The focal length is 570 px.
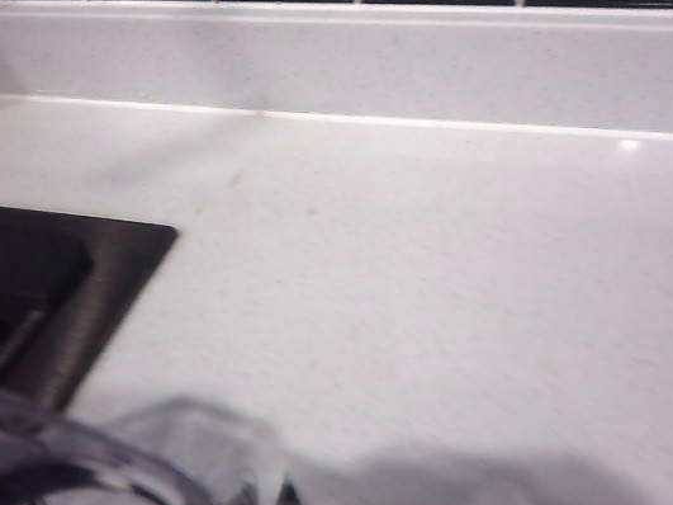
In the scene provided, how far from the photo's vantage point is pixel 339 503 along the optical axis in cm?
15.7

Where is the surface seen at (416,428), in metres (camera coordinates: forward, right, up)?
(0.174, 0.024, -0.053)

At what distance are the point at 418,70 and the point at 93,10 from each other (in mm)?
181

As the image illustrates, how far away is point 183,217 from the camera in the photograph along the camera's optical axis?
261 millimetres

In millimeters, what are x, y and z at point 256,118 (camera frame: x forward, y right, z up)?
(326, -45, 75)

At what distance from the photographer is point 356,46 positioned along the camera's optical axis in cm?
29.2

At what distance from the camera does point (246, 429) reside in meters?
0.18

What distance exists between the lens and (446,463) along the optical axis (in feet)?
0.54

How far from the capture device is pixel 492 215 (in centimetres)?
25.1

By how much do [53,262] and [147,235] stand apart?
0.125 ft

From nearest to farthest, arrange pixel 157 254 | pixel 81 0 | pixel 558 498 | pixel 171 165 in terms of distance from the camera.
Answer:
pixel 558 498
pixel 157 254
pixel 171 165
pixel 81 0

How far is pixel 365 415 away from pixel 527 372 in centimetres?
5.5

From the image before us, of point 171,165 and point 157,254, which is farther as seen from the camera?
point 171,165

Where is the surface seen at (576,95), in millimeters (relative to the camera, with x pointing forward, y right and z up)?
(284, 115, 75)

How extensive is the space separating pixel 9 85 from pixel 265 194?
20.5 centimetres

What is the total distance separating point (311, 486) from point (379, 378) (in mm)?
42

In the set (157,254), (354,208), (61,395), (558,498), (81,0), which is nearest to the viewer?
(558,498)

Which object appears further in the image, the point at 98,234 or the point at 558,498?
the point at 98,234

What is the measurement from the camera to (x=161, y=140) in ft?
1.03

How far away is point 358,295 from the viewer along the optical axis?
21.8 centimetres

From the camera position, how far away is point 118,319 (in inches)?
8.28

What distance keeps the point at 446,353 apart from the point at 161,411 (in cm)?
9.6

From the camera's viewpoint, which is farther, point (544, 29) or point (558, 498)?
point (544, 29)
